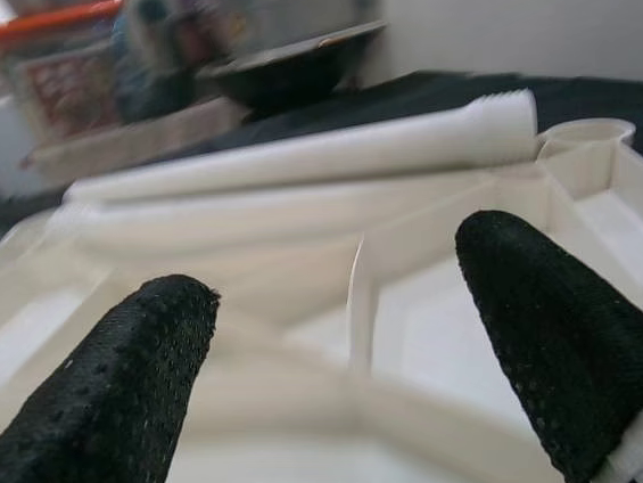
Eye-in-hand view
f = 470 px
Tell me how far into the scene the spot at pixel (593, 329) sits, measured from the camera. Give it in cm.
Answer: 6.2
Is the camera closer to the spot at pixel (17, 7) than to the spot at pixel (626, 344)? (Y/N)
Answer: N.
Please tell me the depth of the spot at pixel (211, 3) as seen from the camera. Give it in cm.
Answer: 102.7
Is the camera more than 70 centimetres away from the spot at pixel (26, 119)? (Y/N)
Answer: Y.
